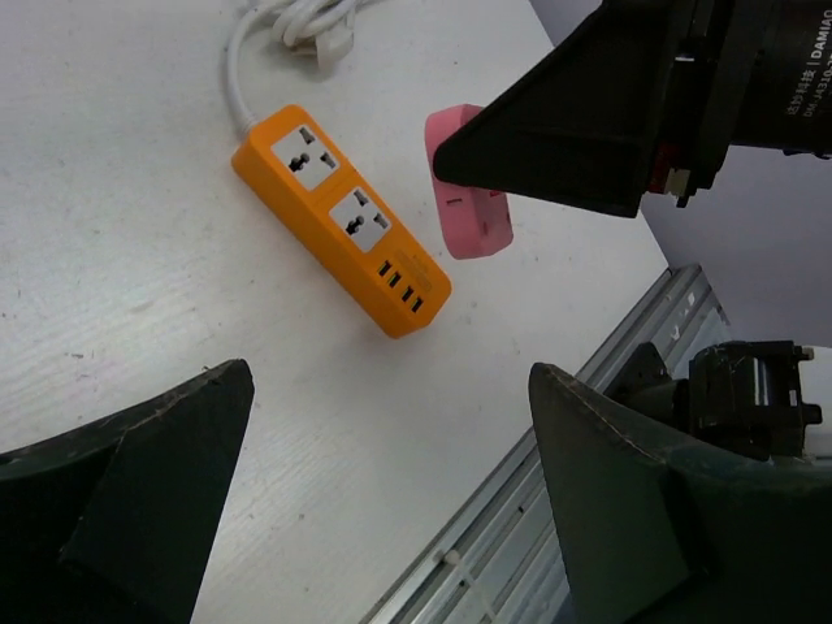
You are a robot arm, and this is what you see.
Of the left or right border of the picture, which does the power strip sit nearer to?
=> Left.
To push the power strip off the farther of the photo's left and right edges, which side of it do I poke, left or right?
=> Left.
